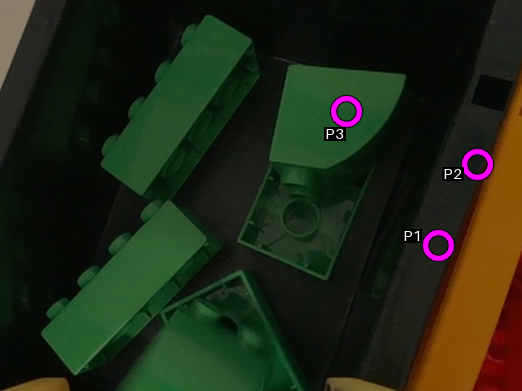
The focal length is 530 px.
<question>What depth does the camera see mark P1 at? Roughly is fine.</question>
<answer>about 118 mm</answer>
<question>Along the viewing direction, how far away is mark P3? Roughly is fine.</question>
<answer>about 147 mm</answer>
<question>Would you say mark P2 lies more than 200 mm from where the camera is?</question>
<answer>no</answer>
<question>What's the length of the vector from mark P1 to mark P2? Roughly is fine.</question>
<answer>about 19 mm</answer>
